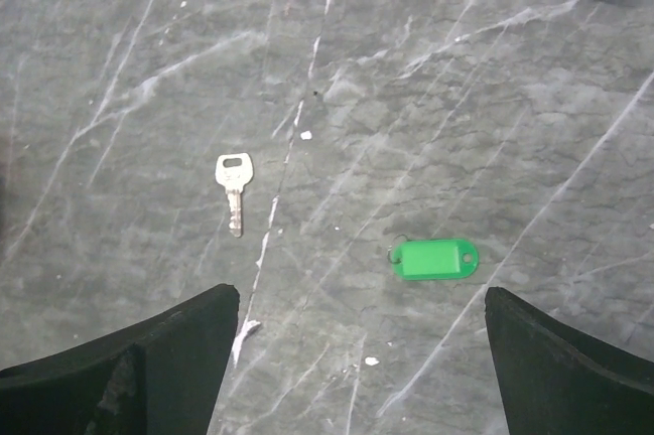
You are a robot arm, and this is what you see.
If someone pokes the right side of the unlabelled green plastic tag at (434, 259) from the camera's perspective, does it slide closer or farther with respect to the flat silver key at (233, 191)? closer
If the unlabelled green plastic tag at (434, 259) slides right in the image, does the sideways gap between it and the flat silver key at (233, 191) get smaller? no
